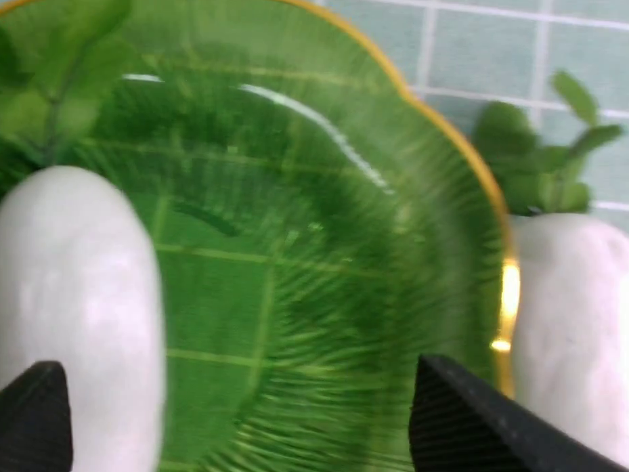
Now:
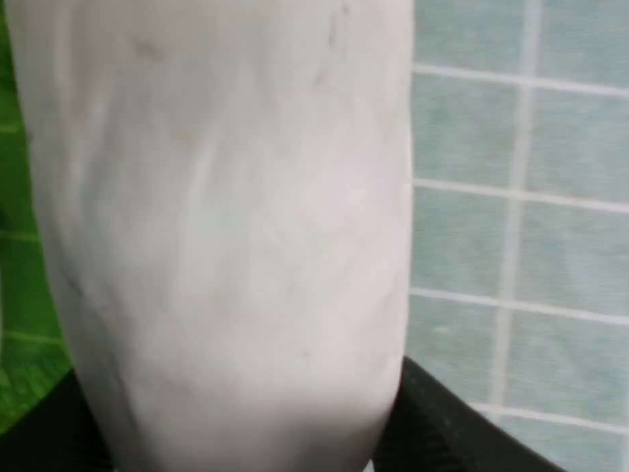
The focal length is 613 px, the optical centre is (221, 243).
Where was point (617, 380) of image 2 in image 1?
out of view
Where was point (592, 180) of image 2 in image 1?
out of view
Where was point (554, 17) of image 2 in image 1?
[603, 156]
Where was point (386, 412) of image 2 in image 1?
on the gripper
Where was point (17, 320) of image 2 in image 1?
hidden
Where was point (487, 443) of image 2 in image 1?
on the gripper
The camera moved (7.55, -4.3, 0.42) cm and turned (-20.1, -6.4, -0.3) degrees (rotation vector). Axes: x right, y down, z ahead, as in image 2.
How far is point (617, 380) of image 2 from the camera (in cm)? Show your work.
Match in image 1: out of view, so can't triangulate
Estimated depth ≈ 21.9 cm
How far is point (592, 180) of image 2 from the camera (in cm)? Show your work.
Match in image 1: out of view, so can't triangulate
Estimated depth ≈ 21.2 cm
